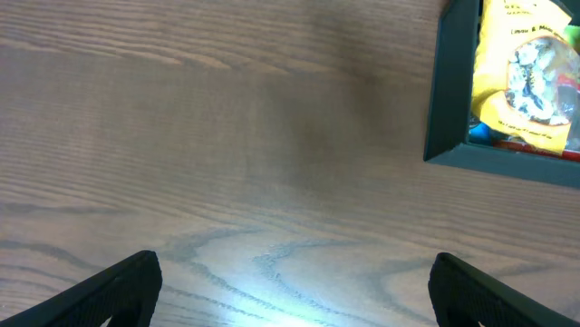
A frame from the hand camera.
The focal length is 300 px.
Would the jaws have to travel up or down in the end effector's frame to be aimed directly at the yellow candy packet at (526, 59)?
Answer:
Shift up.
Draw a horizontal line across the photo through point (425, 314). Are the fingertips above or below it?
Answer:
The fingertips appear above point (425, 314) in the photo.
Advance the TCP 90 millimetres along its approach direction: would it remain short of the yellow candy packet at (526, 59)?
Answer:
yes
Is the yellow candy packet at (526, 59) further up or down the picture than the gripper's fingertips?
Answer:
The yellow candy packet at (526, 59) is further up in the picture.
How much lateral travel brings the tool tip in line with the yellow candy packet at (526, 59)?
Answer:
I'd say 8.3 inches to the right.
